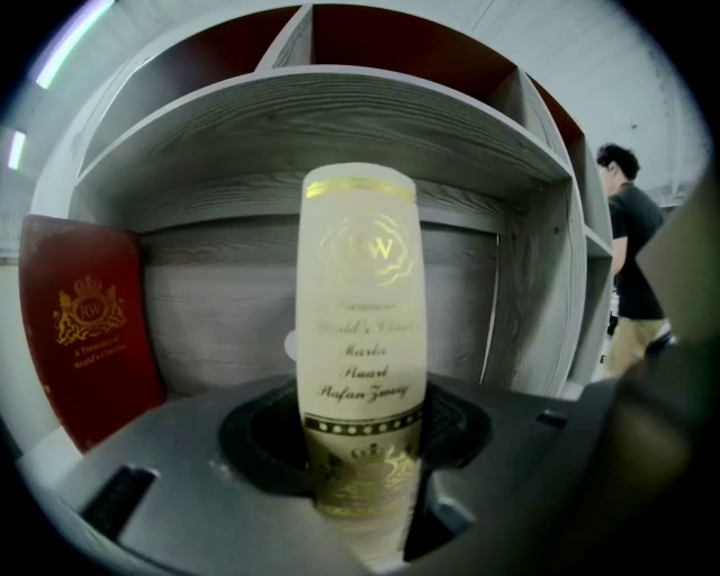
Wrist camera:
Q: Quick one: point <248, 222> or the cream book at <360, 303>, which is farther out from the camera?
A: Point <248, 222>.
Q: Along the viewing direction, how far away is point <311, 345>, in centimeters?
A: About 5.9 cm.
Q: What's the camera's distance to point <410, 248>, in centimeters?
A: About 6.4 cm.
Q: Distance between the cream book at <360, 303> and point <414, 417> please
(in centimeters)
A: About 5.4 cm.
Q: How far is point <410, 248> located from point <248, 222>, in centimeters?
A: About 21.1 cm.
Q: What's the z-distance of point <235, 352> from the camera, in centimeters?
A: About 19.6 cm.
